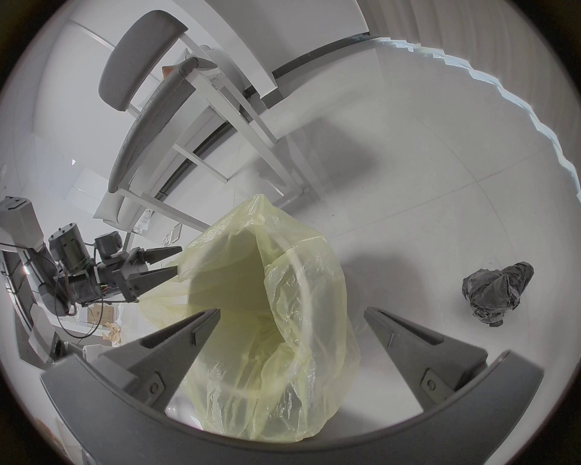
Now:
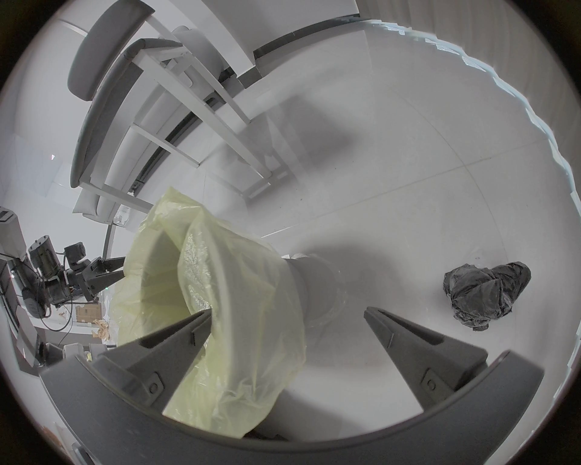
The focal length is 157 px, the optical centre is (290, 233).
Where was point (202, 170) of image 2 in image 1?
[231, 186]
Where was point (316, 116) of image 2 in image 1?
[341, 138]
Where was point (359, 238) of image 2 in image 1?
[385, 250]
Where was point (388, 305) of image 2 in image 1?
[413, 310]
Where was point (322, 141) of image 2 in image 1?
[349, 162]
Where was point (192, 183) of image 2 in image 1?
[221, 196]
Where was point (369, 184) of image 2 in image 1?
[393, 202]
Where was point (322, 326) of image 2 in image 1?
[352, 332]
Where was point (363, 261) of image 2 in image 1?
[390, 271]
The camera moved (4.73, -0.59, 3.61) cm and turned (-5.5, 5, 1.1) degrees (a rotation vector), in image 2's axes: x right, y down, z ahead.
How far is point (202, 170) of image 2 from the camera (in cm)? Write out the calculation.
In image 1: (231, 186)
Lens distortion: too large to triangulate
Depth ≈ 64.6 cm
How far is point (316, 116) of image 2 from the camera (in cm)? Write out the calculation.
In image 1: (341, 138)
Lens distortion: too large to triangulate
Depth ≈ 43.5 cm
